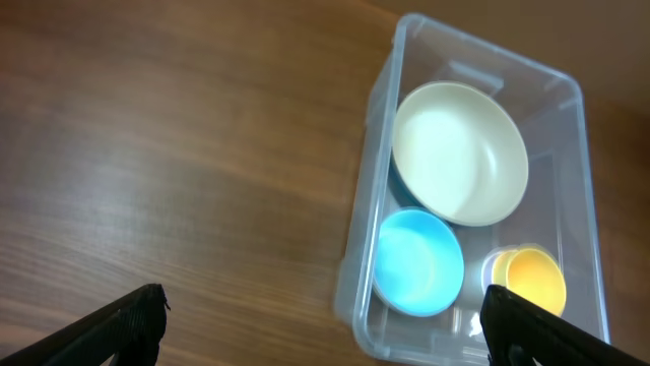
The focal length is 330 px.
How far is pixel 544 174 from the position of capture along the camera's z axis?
0.446m

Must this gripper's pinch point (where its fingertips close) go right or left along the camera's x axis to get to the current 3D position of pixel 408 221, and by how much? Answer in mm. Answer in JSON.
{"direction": "right", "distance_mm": 103}

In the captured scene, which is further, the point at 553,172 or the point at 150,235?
the point at 553,172

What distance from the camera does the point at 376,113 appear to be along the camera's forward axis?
42.6 cm

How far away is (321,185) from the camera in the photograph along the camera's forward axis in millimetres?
449

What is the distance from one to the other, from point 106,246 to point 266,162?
0.677 feet

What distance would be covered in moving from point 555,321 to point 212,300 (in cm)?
36.4

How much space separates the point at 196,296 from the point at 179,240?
6.7cm

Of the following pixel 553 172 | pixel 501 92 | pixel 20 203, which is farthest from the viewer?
pixel 501 92

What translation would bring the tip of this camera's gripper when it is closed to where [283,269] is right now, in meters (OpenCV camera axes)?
(-0.049, 0.071, 0.306)

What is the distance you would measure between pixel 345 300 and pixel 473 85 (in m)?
0.343

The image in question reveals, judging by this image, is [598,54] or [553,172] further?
[598,54]

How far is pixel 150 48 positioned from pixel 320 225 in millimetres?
334

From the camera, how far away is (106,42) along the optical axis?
435 mm

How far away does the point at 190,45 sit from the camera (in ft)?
1.524

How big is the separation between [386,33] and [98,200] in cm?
49.9

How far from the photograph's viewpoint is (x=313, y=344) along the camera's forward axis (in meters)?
0.384

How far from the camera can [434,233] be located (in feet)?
1.335

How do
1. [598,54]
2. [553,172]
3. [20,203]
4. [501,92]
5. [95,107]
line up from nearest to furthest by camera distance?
1. [20,203]
2. [95,107]
3. [553,172]
4. [501,92]
5. [598,54]

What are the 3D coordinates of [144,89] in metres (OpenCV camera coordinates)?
(-0.235, -0.122, 0.427)

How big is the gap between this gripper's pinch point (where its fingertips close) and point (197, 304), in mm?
322

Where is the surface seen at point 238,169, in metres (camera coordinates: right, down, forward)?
(-0.112, -0.019, 0.426)

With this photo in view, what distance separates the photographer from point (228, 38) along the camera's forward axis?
0.484m

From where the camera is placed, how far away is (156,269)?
14.43 inches

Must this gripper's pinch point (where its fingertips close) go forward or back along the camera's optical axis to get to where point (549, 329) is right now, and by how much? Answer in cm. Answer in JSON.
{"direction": "back", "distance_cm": 2.8}

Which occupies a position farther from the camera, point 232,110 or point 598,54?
point 598,54

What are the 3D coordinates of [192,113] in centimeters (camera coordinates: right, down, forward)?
(-17.5, -9.3, 43.5)
